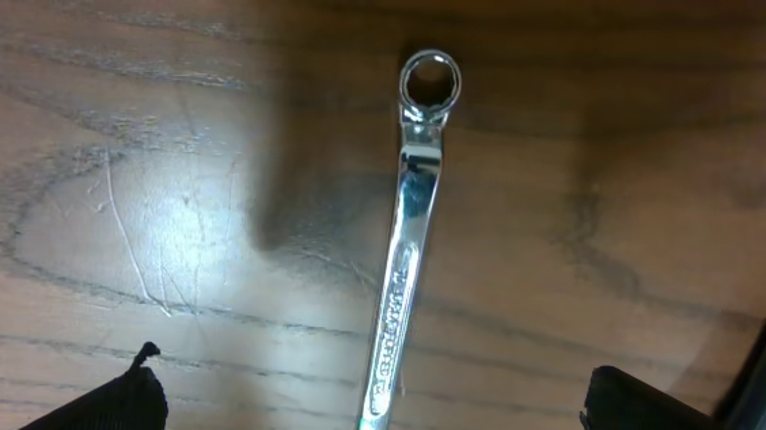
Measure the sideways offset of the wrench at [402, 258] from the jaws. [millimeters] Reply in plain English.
Estimate: 9 mm to the right.
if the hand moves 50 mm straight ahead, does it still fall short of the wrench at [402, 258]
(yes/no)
No.
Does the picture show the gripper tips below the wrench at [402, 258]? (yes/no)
Yes.
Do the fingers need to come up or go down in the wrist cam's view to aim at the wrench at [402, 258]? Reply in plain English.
That's a move up.
